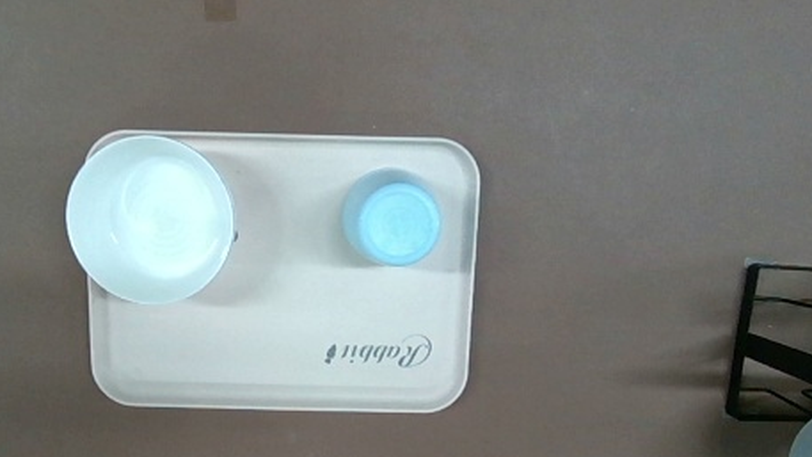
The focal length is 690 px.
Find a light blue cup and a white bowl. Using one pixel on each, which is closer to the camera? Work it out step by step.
Light blue cup: at (393, 219), depth ~ 45.9 cm
White bowl: at (148, 201), depth ~ 52.6 cm
Depths: 45.9 < 52.6
Closer to the camera: light blue cup
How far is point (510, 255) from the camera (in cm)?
55.4
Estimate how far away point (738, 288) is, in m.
0.56
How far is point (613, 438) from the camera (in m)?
0.58
